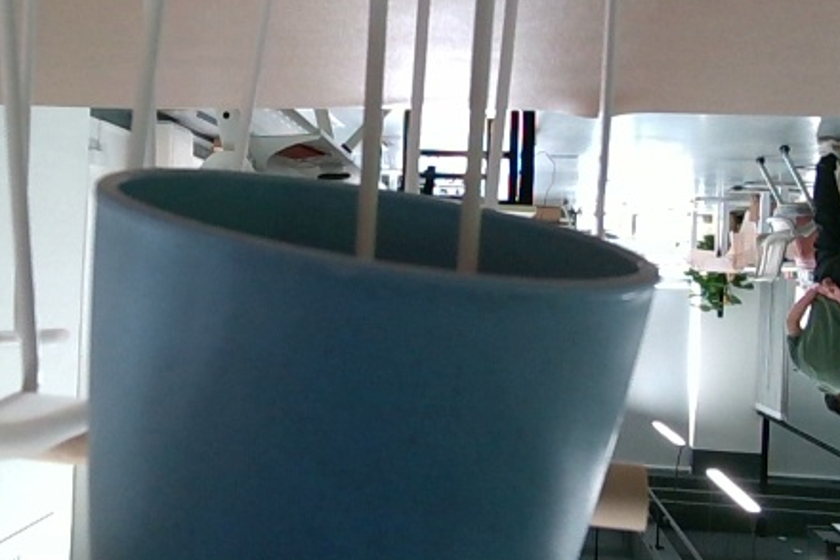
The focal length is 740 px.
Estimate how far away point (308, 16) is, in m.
0.36
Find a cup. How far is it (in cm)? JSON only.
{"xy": [342, 461], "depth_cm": 7.7}
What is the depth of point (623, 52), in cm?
40.1
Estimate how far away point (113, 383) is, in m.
0.09
